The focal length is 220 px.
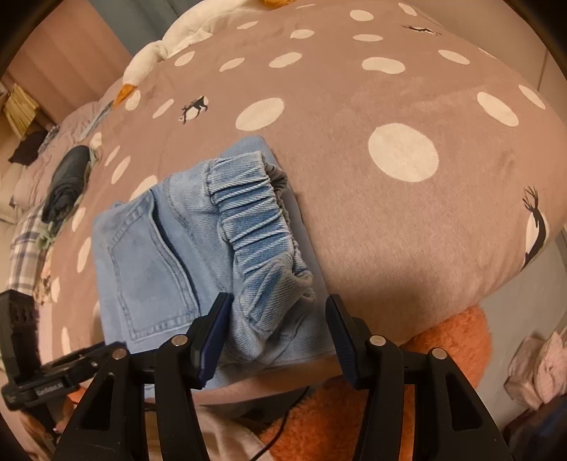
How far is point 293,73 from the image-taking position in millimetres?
272

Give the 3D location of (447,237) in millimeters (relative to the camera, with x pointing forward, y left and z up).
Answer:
(126, -119, 5)

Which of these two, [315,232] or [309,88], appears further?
[309,88]

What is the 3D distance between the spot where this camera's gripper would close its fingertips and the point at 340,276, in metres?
0.042

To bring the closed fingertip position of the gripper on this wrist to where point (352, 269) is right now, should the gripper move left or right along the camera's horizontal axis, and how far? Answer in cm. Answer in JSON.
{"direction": "right", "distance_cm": 4.5}

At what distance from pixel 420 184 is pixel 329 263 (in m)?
0.098

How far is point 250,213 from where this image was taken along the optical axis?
0.116 m

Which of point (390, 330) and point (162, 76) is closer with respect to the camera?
point (390, 330)

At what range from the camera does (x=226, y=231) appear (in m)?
0.117

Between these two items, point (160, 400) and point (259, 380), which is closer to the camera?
point (160, 400)

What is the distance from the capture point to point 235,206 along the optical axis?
0.118 meters

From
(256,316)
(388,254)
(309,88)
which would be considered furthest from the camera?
(309,88)

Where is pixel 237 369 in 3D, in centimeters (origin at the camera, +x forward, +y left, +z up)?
(12.6, 2.9, -8.2)

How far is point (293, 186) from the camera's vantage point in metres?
0.181

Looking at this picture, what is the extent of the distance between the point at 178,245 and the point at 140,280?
5.5 cm

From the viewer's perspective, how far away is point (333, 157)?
0.588 ft

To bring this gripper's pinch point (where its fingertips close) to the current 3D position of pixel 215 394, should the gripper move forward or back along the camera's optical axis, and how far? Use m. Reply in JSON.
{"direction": "forward", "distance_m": 0.026}

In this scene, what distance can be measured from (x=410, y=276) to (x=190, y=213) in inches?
5.88

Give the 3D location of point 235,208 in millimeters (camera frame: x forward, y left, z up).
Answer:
(118, 26, 20)

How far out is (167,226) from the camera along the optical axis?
5.81 inches

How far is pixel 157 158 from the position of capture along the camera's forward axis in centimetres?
29.9

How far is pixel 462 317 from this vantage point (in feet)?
0.395

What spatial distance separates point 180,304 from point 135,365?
0.083 m

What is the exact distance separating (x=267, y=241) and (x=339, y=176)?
9.6 cm

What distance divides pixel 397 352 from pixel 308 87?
30.6 centimetres

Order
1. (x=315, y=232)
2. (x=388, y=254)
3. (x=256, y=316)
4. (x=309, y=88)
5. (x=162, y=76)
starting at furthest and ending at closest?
(x=162, y=76), (x=309, y=88), (x=315, y=232), (x=388, y=254), (x=256, y=316)

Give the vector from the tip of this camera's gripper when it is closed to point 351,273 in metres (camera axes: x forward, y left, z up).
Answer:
(0.011, -0.045, 0.017)
